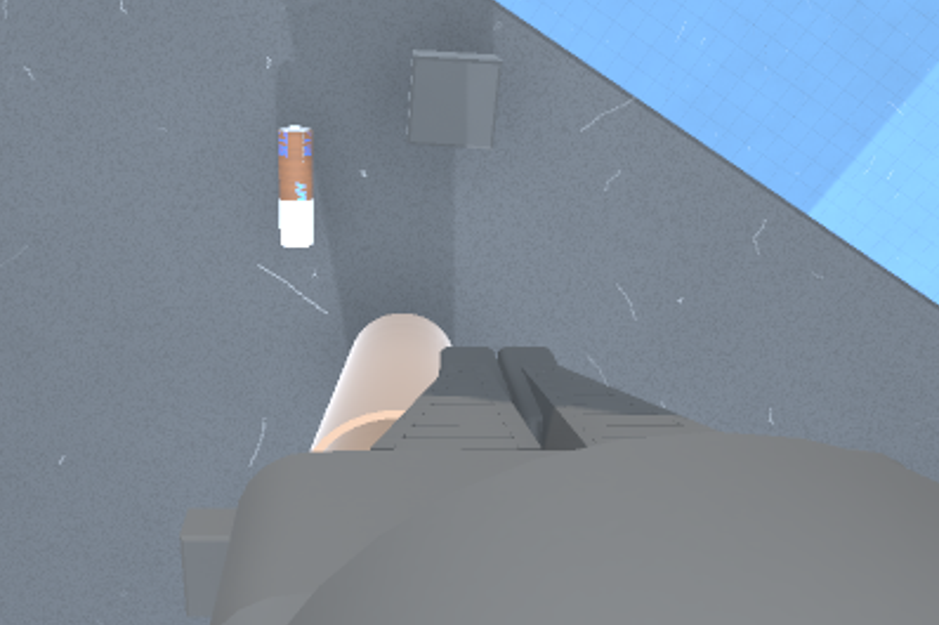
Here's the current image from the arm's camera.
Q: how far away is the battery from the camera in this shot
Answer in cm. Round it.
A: 34 cm
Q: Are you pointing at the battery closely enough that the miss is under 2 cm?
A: No
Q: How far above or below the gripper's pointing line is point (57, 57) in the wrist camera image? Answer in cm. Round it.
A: Up 4 cm
